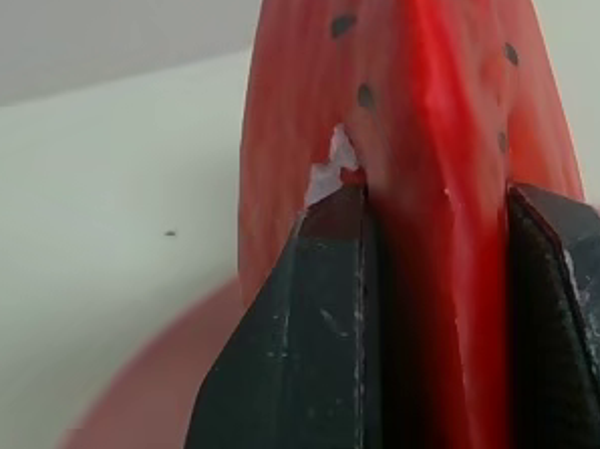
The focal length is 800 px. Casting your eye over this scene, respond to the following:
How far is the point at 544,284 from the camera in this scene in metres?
0.07

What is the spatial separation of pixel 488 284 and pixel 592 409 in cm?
1.5

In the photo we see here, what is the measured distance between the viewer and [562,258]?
0.225 ft

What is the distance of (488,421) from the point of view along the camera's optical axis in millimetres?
70

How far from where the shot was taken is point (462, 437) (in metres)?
0.07

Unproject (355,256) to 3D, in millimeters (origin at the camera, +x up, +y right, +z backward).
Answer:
(-3, 5, -72)

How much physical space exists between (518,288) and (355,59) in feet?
0.10

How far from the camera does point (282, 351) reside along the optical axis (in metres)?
0.07

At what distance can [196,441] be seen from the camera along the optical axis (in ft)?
0.21

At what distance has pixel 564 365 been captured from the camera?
6.5 centimetres

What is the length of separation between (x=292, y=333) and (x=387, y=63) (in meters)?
0.03

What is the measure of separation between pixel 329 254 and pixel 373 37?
24mm

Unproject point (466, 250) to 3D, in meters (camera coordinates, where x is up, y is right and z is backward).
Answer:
(-0.002, 0.015, -0.071)

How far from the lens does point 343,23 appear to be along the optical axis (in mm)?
91

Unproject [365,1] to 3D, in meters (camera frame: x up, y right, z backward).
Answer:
(0.024, 0.007, -0.084)

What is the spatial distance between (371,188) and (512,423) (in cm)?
2.7

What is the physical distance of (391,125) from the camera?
77 mm
